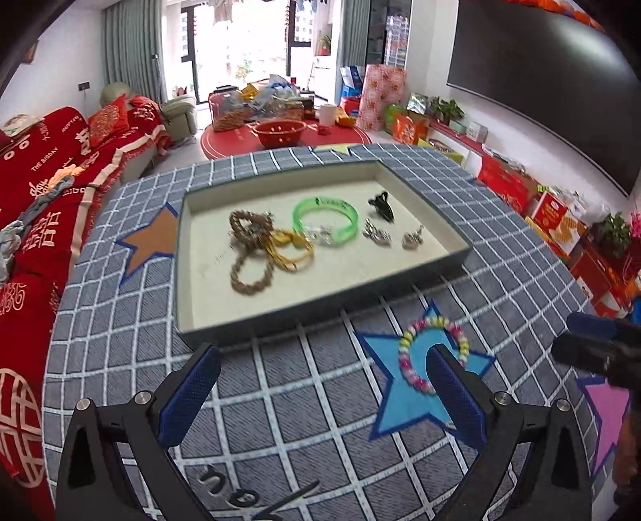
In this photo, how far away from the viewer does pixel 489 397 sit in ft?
0.21

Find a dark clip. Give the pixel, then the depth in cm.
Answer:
(383, 204), 28.9 cm

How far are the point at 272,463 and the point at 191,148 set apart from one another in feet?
8.31

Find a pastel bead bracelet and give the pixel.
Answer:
[404,359]

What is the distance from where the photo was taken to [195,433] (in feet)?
0.44

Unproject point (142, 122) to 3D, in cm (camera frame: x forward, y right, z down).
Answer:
(124.3, -139.2, -117.1)

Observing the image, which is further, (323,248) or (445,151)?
(445,151)

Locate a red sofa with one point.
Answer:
(41, 157)

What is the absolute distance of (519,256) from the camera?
27.5cm

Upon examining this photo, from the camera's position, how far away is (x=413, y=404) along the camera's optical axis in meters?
0.16

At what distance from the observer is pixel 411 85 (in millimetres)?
1956

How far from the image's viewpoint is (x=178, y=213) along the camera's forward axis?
0.30m

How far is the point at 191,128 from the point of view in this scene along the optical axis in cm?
182.8

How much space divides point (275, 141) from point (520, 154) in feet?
6.13

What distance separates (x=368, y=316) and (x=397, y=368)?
0.05m

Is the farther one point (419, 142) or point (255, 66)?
point (255, 66)

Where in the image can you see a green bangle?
[325, 219]

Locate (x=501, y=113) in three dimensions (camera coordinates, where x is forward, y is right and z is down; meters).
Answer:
(1.289, 1.452, -1.311)

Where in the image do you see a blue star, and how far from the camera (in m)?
(417, 393), 0.163 m

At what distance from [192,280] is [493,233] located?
1.307 feet

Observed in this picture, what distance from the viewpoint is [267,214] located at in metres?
0.28

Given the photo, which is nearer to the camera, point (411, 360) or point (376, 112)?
point (411, 360)

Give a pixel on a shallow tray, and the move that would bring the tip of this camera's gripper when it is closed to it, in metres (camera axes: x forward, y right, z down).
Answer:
[224,325], offset (0.028, -0.067, 0.000)
